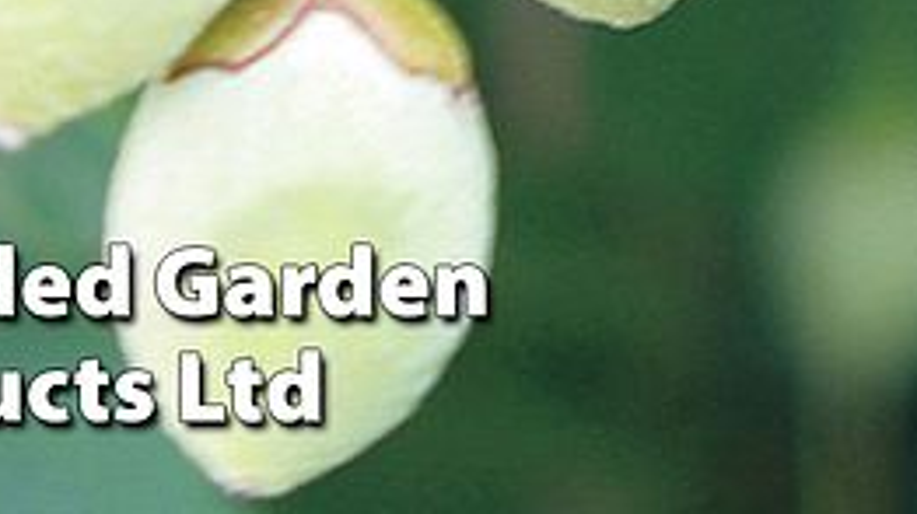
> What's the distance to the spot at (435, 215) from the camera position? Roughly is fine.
17cm
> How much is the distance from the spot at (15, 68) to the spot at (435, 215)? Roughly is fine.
1cm
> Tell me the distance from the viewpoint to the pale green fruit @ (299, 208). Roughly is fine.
17cm
